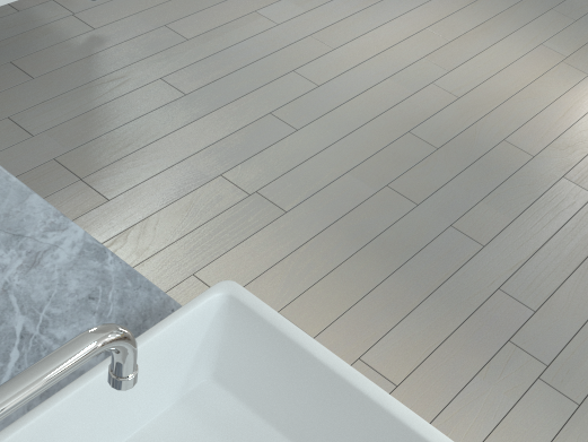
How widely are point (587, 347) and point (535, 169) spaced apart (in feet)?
2.76

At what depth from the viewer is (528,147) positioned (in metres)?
3.65

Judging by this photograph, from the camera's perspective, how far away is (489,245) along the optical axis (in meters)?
3.19

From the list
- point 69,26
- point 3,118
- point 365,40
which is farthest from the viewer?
point 365,40

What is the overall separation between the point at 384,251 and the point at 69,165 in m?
1.03

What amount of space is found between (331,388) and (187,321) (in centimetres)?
22

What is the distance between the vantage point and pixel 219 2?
13.5ft

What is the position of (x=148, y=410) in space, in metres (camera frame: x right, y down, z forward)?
(-0.20, 0.26, 1.42)

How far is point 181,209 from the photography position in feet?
10.2

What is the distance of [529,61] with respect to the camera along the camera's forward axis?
13.6ft

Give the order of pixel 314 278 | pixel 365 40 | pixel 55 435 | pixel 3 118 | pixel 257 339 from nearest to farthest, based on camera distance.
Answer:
pixel 55 435 < pixel 257 339 < pixel 314 278 < pixel 3 118 < pixel 365 40

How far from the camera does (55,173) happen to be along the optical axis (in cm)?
314

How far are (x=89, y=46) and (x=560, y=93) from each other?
1858 millimetres

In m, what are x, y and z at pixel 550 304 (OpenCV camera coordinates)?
(0.77, 0.25, 3.03)

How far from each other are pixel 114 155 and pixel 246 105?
558mm

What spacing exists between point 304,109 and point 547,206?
3.05 feet

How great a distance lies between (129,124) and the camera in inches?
133

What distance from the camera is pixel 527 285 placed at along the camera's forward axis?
3.08 metres

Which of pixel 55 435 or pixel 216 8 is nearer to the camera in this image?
pixel 55 435

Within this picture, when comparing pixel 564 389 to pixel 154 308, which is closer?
pixel 154 308

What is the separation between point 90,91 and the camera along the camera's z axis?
350 cm

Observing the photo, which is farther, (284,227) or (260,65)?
(260,65)

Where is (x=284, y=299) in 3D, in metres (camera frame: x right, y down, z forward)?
(-0.02, 0.22, 2.88)
